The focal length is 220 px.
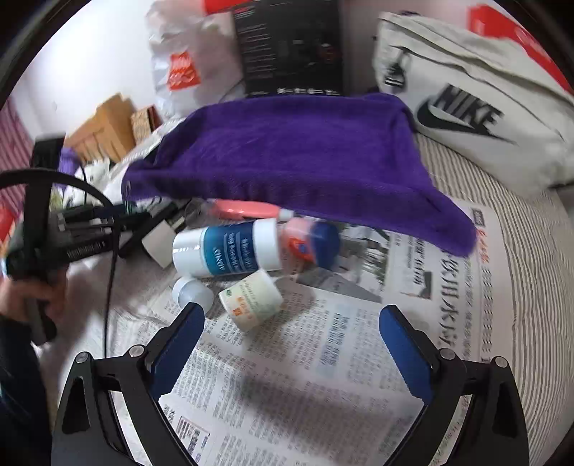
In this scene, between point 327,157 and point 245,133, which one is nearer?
point 327,157

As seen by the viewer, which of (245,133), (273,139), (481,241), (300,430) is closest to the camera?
(300,430)

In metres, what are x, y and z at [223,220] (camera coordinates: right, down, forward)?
(-0.062, -0.022, 0.196)

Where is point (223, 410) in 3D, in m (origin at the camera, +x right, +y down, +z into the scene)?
(-0.041, 0.100, 0.100)

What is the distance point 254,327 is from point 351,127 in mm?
269

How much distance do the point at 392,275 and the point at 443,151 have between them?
0.731 ft

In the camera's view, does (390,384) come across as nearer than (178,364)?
No

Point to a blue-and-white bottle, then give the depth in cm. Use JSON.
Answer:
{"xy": [230, 251], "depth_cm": 13.6}

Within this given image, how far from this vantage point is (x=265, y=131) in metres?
0.28

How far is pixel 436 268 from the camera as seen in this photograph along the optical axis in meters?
0.14

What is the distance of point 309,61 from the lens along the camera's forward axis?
303 mm

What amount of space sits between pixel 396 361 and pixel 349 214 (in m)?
0.11

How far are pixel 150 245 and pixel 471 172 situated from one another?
1.201 feet

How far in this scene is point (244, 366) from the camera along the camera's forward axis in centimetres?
11.7

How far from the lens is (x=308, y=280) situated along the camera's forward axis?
0.15 m

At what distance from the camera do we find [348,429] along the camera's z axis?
0.09 metres

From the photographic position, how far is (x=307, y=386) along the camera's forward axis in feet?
0.35

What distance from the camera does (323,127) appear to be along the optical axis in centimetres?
27.1

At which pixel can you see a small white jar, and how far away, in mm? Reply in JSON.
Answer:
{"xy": [251, 299], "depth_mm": 118}
